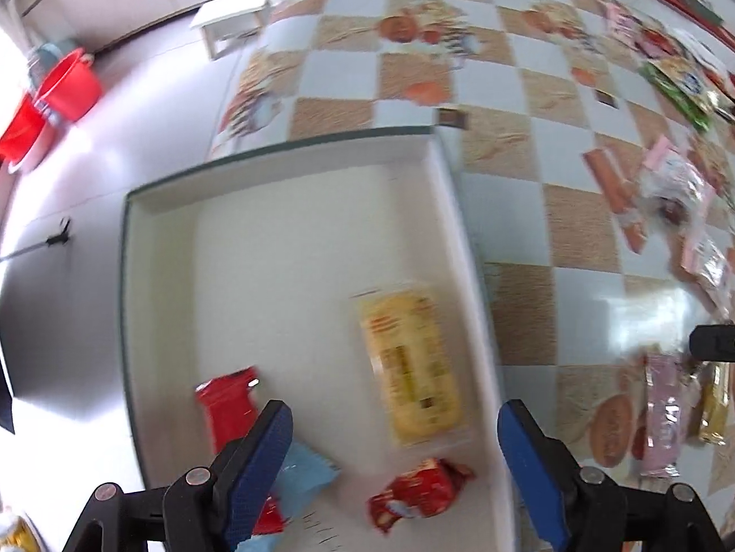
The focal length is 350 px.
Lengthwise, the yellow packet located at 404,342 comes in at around 8.5 cm.
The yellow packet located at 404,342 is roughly 4.1 cm across.
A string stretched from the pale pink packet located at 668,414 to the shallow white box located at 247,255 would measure 34.0 cm.
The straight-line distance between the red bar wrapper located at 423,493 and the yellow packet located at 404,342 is 8.5 cm.
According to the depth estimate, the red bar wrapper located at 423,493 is 17.2 cm from the camera.
